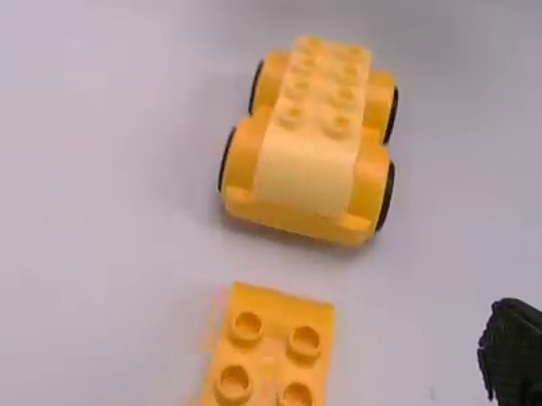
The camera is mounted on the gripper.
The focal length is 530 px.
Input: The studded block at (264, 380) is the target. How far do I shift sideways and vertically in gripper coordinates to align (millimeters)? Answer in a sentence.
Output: The in-plane displacement from the gripper axis to the studded block at (264, 380) amounts to 9 mm to the right and 44 mm down.
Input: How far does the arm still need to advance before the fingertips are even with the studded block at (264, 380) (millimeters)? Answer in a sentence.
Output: The along-axis distance from the fingertips to the studded block at (264, 380) works out to 26 mm.
